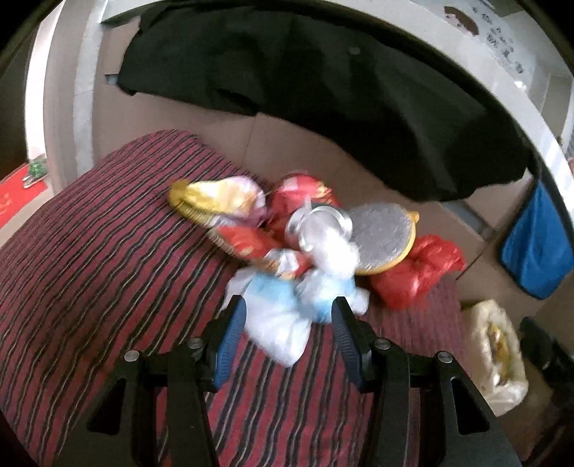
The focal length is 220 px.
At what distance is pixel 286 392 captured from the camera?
126 millimetres

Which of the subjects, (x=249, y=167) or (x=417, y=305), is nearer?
(x=417, y=305)

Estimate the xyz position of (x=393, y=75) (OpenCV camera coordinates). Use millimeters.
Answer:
(112, -178, 165)

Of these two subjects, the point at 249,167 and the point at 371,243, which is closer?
the point at 371,243

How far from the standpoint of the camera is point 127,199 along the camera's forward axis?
19.6 centimetres

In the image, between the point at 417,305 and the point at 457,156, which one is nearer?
the point at 457,156

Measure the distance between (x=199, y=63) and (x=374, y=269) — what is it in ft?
1.108

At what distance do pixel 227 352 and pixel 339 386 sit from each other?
0.355 feet

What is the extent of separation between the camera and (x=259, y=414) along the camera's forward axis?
0.109 metres

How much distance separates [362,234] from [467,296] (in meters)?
0.333

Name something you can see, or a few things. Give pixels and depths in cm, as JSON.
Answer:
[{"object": "crumpled white-and-pale-blue tissue", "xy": [287, 316], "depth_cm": 15.0}]

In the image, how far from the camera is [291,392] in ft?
0.420

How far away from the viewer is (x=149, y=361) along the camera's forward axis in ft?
0.208

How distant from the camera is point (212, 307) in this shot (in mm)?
157

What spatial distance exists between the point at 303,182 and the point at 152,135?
248mm

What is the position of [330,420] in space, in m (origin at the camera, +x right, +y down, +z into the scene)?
(0.030, 0.127, 0.118)

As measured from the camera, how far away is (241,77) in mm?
224

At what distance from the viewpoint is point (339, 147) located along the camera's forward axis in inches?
10.67
